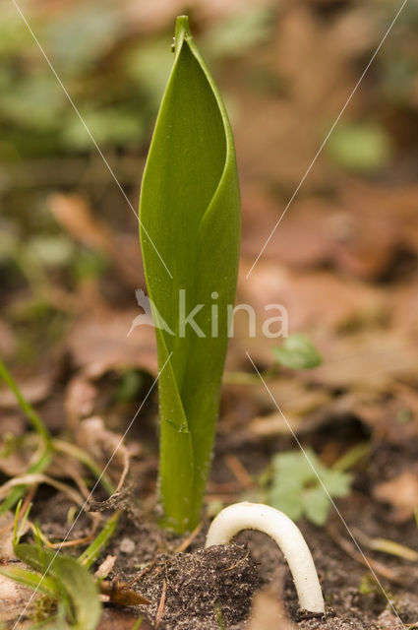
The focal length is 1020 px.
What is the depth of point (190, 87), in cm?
19.0
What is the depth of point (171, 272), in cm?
19.9
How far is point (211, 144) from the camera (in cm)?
19.5
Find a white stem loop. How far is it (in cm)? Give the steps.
Position in the image: (282, 539)
Endpoints: (229, 506), (324, 604)
Apparent size = √((324 - 229)² + (604 - 506)²) = 136 px
Physical size ≈ 2.6 cm
Distance from the camera = focal length · physical size / apparent size = 1020 · 2.6 / 136 = 19.5 cm
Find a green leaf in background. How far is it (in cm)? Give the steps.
Position in the image: (191, 264)
Endpoints: (187, 20), (187, 528)
Apparent size = 528 - 20 = 508 px
Physical size ≈ 9.8 cm
Distance from the camera = focal length · physical size / apparent size = 1020 · 9.8 / 508 = 19.7 cm
